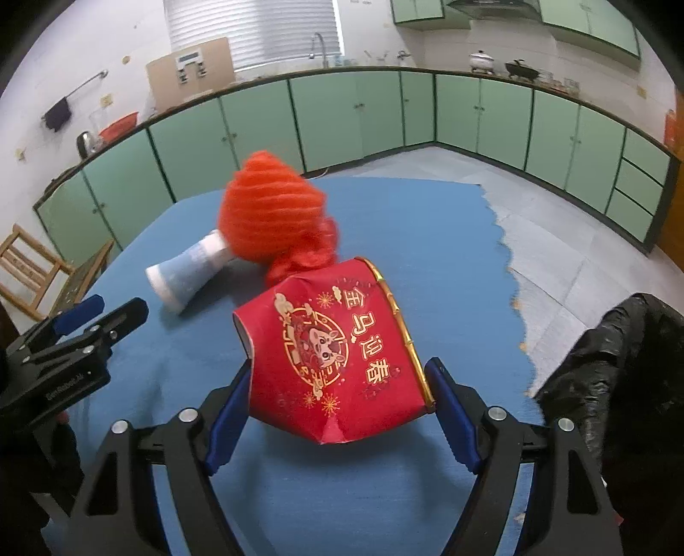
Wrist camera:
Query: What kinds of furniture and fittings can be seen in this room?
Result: A table, green cabinets, a countertop, a wooden chair, a faucet and window blinds.
Query: Say the depth of the point at pixel (329, 355). Use meters. No need to be exact.
Result: 0.1 metres
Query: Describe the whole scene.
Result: A black gripper holds a red package with gold decorations and Chinese characters above a blue table. An orange ribbed item and a blue and white cylindrical container are also on the table. Behind it is a kitchen with green cabinets, a dark-edged counter and a pale tiled floor.
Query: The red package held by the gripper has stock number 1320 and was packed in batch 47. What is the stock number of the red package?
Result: 1320
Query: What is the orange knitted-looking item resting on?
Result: It is resting on the blue tabletop.
Query: Please tell me the depth of point (477, 169) as seen from the camera. Use meters. No need to be exact.
Result: 1.7 metres
Query: Please report the distance between the lens and point (486, 179). Use meters. No need to be exact.
Result: 1.5 metres
